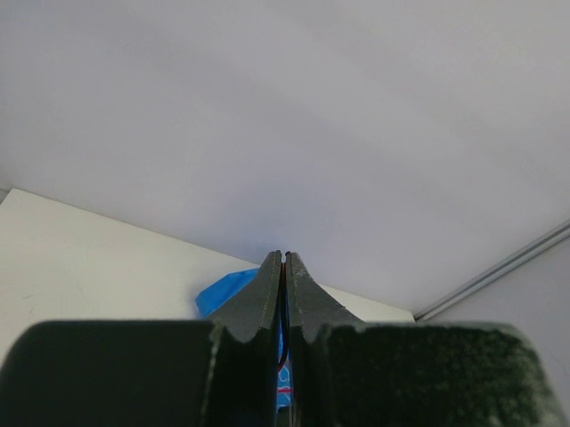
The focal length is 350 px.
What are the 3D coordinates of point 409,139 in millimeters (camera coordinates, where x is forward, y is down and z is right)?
(641, -147, 225)

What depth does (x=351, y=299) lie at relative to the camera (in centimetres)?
99.5

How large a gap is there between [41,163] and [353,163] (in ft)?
1.86

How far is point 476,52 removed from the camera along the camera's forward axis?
1.751 ft

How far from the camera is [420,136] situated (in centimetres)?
64.0

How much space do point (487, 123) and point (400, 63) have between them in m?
0.22

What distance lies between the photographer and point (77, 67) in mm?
502

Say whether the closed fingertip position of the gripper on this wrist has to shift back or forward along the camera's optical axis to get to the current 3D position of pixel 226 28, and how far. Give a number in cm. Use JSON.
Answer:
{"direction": "forward", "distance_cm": 33.2}

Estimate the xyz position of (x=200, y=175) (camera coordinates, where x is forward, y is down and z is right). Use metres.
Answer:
(0.664, -0.082, -0.164)

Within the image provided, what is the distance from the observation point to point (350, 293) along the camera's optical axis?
3.314 ft

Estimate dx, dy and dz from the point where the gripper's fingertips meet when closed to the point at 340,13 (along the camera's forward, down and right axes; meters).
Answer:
(0.330, -0.302, 0.076)

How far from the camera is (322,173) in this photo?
26.88 inches

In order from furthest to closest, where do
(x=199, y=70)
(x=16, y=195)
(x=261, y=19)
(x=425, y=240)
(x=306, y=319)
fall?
(x=425, y=240), (x=16, y=195), (x=199, y=70), (x=261, y=19), (x=306, y=319)

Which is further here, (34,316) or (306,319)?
(34,316)

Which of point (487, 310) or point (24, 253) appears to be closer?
point (24, 253)

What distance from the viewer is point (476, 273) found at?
3.263ft

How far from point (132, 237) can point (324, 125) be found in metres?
0.45

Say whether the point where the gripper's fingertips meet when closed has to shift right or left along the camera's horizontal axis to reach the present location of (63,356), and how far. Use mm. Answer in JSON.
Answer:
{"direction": "left", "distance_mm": 19}

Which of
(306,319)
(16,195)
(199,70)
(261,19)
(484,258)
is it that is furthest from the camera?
(484,258)

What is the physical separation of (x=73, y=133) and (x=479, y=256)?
0.97 metres

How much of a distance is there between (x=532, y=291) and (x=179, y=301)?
0.87 meters

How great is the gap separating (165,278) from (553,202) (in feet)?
2.90

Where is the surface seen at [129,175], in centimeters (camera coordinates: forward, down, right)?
(64.8, -8.1, -29.4)

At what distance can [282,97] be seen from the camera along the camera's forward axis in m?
0.56

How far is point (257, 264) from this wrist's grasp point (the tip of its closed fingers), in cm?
73.0

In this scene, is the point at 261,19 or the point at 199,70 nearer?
the point at 261,19

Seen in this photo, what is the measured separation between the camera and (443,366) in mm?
31
